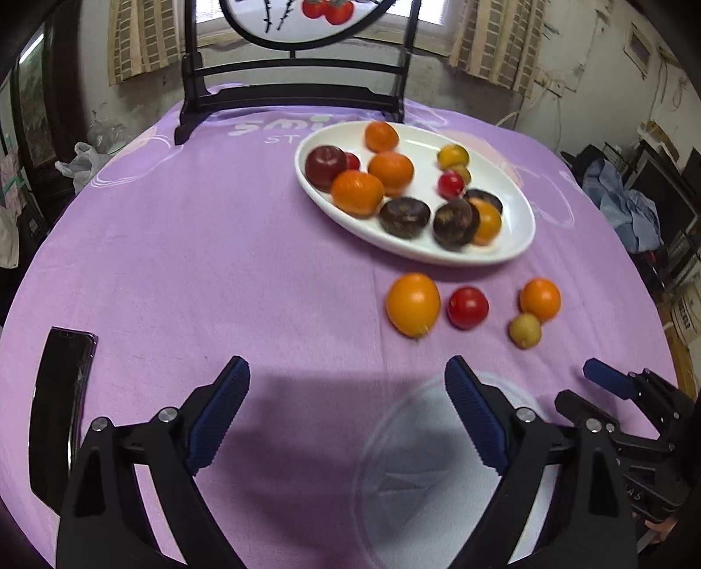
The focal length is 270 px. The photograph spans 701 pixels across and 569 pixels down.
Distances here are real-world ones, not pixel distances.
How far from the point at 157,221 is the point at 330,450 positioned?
244mm

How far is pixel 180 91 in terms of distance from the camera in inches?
28.17

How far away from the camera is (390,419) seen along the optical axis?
0.465ft

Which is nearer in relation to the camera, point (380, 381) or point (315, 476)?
point (315, 476)

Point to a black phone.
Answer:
(61, 407)

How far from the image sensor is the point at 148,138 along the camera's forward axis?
0.31 metres

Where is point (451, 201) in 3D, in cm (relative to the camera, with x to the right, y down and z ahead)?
(8.7, -7.2, 20.3)

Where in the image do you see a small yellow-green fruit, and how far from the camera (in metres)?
(525, 331), 0.167 metres

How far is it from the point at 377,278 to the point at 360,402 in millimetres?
90

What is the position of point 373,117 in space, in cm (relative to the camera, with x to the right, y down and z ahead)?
(4.6, -28.5, 38.3)

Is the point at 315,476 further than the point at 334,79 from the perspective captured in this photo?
No

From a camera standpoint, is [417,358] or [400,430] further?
[417,358]

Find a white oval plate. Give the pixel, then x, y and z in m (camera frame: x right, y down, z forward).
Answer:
(416, 147), at (0.094, -0.189, 0.317)

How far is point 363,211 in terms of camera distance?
0.21 m

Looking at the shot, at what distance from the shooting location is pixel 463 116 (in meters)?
0.45

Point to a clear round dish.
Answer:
(416,460)

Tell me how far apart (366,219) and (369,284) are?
0.06m

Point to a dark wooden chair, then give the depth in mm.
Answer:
(289, 96), 346 mm

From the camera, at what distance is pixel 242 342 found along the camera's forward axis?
0.16 m

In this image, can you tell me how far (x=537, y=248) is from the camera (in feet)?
0.81

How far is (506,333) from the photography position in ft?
0.60

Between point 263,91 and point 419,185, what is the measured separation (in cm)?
30.3

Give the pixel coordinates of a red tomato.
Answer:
(468, 307)
